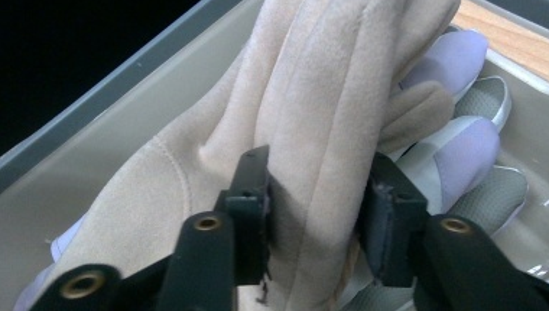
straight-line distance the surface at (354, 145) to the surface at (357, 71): 0.7 in
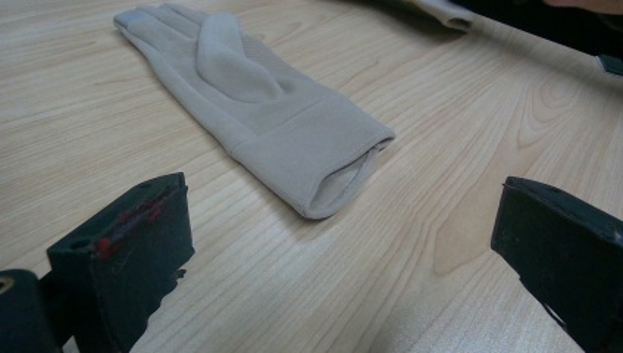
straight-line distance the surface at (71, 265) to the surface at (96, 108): 6.7 in
